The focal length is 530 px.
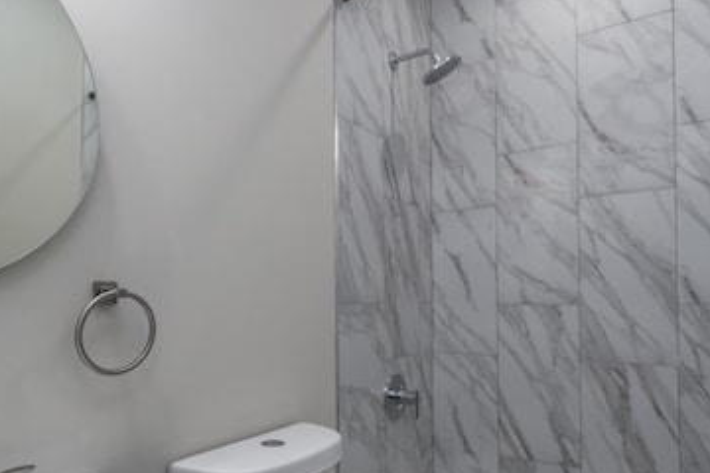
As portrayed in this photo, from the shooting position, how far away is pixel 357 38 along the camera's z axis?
190 centimetres

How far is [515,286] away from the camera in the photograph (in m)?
2.07

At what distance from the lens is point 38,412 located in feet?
2.87

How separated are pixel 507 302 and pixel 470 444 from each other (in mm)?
601

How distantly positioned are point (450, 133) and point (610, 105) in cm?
60

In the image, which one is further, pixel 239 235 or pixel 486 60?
pixel 486 60

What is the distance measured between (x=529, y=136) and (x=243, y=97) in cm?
119

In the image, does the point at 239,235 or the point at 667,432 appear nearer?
the point at 239,235

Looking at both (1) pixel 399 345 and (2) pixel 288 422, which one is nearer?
(2) pixel 288 422

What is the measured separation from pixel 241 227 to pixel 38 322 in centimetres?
55

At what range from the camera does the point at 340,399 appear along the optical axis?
5.40 ft

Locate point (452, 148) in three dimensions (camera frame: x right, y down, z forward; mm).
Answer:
(404, -354, 2277)

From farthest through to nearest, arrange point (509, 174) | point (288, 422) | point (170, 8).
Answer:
point (509, 174) > point (288, 422) > point (170, 8)

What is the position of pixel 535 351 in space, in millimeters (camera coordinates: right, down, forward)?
(685, 449, 2005)

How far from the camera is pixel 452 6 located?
7.67 ft

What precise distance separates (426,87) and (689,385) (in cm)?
149

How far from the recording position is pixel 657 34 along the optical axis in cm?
192

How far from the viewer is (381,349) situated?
1.88 metres

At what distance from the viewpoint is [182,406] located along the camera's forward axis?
1130 mm

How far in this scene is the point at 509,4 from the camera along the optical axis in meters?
2.20

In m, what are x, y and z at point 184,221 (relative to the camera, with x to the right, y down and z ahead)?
(-0.39, -0.03, 1.19)

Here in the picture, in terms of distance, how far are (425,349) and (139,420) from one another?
4.46ft

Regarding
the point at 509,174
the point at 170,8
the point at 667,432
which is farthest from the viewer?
the point at 509,174
